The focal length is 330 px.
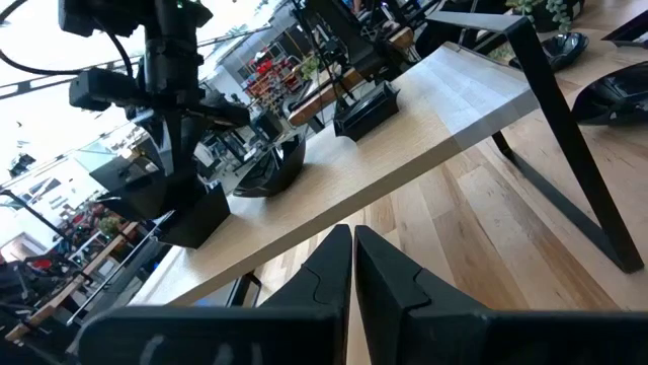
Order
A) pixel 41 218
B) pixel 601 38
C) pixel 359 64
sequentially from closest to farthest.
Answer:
pixel 601 38, pixel 359 64, pixel 41 218

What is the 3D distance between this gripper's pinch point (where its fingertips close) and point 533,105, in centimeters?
14.4

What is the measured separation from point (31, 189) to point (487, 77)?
134.50 inches

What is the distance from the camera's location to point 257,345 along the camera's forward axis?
3.5 centimetres

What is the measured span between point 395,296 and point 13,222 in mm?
3422

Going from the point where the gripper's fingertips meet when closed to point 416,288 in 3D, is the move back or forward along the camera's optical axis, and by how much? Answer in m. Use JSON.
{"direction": "back", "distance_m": 0.045}

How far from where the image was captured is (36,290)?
2.482m

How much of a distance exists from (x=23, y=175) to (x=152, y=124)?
123.74 inches

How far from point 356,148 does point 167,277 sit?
0.241 meters

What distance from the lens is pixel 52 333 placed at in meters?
2.693

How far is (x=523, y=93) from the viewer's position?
181 mm

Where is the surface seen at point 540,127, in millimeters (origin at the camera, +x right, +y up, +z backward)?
(258, 71, -392)

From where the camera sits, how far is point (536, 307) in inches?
9.42

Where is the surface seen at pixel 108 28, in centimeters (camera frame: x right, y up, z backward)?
(-21.9, 15.8, -32.6)

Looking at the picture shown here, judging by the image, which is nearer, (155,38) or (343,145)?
(343,145)

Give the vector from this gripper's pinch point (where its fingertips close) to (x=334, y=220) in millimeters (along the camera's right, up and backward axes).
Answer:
(-5, -5, -119)

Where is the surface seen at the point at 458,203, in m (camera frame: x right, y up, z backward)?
(0.156, -0.021, -0.388)

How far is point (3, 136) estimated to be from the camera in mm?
2547

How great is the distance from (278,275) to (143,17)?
0.392 m

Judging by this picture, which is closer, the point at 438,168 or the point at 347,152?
the point at 347,152

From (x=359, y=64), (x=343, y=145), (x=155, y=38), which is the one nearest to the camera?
(x=343, y=145)

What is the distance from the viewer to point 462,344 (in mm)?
41

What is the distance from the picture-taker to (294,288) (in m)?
0.063

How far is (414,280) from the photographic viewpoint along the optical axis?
0.224 feet

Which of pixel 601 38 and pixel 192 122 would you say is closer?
pixel 192 122

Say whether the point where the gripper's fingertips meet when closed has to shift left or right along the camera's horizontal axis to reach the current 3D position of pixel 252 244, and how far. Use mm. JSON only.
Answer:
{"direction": "left", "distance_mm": 69}

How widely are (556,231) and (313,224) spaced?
0.688 feet
